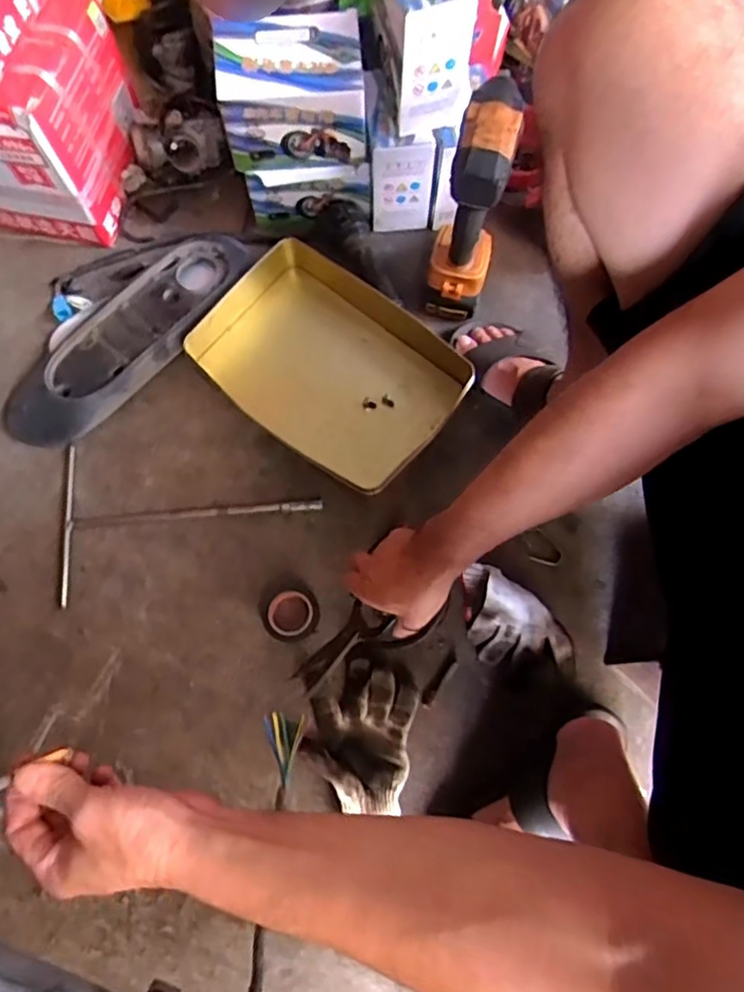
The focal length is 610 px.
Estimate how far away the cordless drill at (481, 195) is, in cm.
69.7
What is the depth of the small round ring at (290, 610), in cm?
68.6
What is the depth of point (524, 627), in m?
0.648
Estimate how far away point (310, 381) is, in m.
0.724
